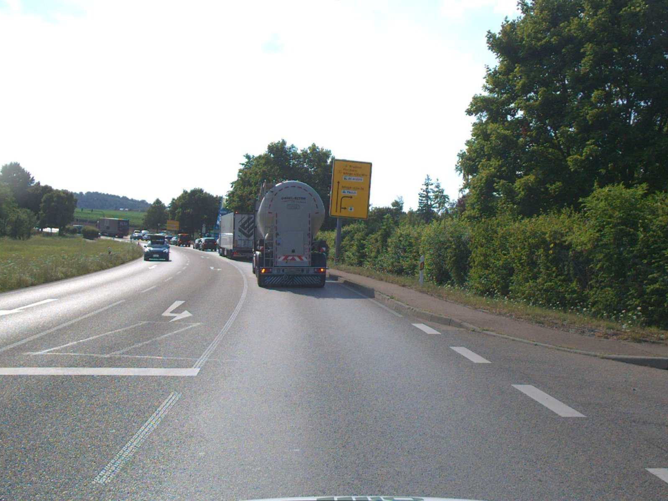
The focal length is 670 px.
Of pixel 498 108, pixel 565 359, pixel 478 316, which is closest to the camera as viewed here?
pixel 565 359

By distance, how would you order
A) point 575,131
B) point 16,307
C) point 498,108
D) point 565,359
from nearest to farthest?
point 565,359
point 16,307
point 575,131
point 498,108

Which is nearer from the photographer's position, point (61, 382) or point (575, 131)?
point (61, 382)

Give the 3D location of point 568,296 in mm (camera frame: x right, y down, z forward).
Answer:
(5012, 936, 14402)

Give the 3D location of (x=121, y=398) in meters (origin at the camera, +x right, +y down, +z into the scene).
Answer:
(-2.13, 1.42, 6.76)

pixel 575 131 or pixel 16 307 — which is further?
pixel 575 131

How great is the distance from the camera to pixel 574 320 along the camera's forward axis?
42.2ft

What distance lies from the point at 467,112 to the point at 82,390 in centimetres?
2081

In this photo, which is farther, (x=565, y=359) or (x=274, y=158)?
(x=274, y=158)

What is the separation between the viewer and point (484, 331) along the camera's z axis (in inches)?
489

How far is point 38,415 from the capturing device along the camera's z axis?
6.08 meters

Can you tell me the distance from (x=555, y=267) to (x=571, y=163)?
5.13 m

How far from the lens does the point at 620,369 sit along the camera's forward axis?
9.25 m

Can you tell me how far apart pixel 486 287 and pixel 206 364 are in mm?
11475

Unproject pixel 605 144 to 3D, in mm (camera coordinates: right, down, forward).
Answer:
(7540, -2805, 18694)

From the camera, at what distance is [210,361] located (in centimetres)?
908

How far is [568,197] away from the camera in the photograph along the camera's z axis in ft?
68.1

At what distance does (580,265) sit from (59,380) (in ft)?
37.9

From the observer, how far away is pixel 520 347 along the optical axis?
35.6ft

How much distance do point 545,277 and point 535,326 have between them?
286 centimetres

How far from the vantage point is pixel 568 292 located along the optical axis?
14533mm

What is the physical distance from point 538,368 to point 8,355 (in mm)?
7248

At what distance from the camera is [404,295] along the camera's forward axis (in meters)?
19.6
